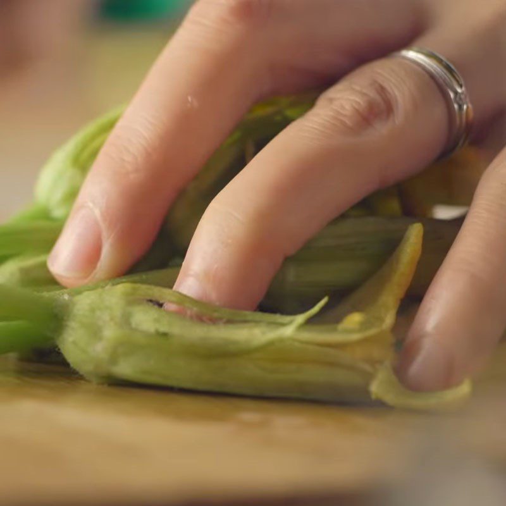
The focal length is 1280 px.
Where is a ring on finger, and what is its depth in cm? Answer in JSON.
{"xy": [448, 91], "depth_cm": 21.4}
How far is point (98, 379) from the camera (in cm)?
17.3
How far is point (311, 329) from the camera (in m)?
0.170
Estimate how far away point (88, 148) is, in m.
0.232
